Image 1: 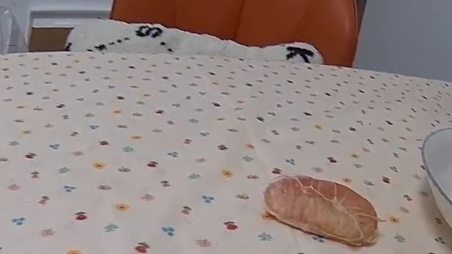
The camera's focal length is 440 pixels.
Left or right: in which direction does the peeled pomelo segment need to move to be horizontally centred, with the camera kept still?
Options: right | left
left
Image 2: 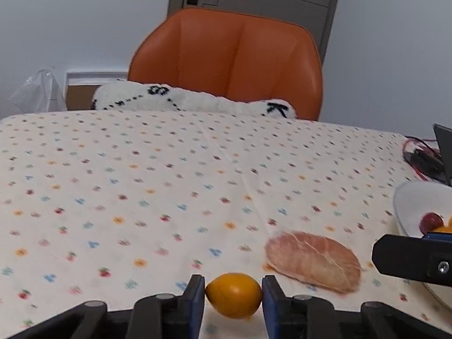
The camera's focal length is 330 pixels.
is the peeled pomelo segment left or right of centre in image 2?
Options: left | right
right
